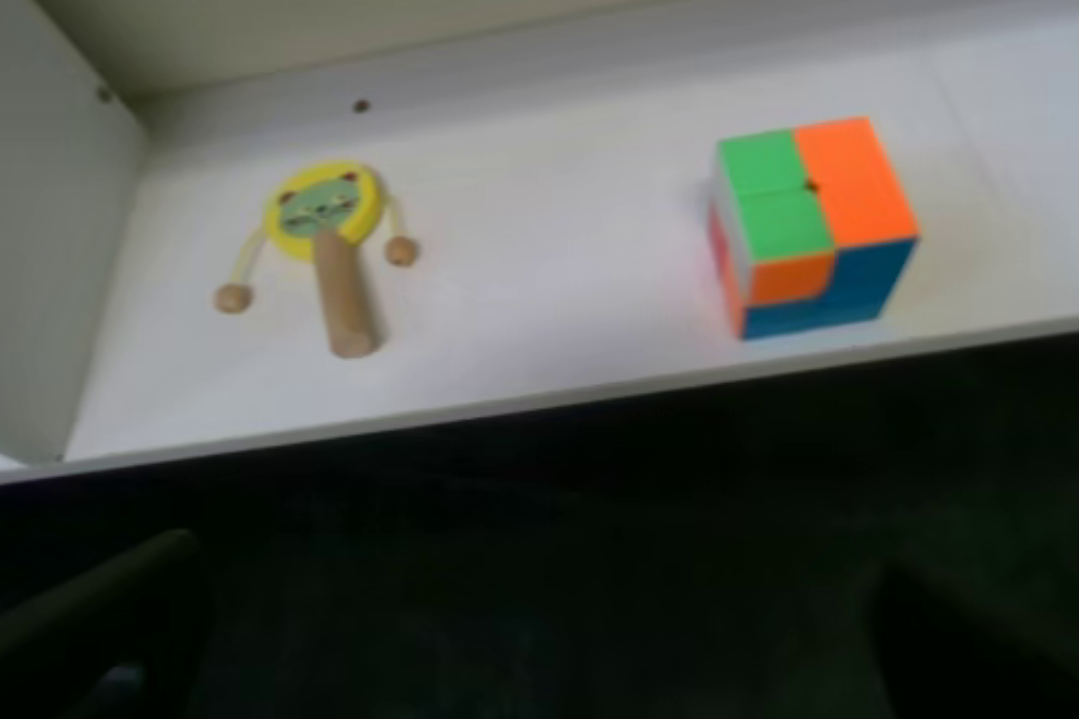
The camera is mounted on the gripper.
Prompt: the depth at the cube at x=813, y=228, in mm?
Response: 218 millimetres

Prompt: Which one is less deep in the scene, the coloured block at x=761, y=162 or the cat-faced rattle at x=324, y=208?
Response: the coloured block

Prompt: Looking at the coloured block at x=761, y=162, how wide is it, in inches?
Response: 1.0 inches

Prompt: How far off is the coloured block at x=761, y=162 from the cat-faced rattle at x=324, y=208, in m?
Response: 0.181 metres

